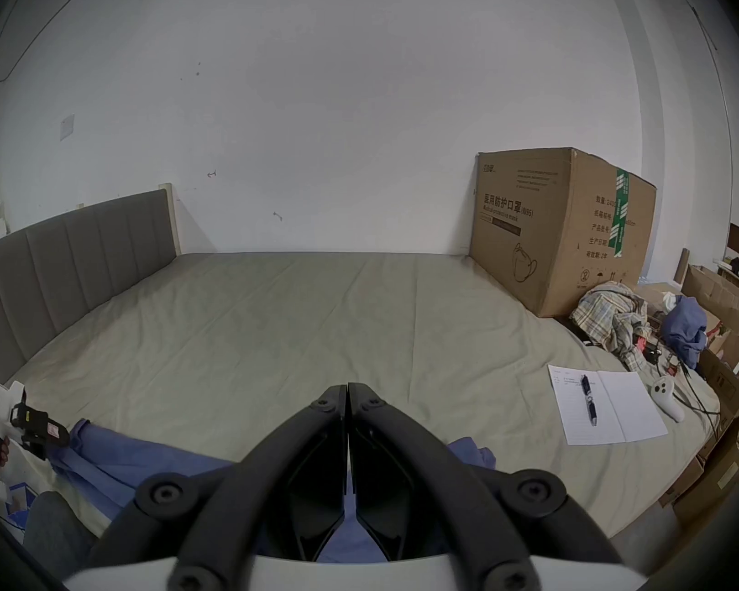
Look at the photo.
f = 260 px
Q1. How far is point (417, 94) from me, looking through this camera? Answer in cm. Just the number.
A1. 87.7

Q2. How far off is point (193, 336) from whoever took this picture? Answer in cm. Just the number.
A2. 52.3

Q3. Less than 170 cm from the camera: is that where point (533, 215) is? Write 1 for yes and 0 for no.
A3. 1

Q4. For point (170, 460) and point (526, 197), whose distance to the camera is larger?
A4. point (526, 197)

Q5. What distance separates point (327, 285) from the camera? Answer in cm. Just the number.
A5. 82.8

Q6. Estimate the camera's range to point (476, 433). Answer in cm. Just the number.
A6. 35.4

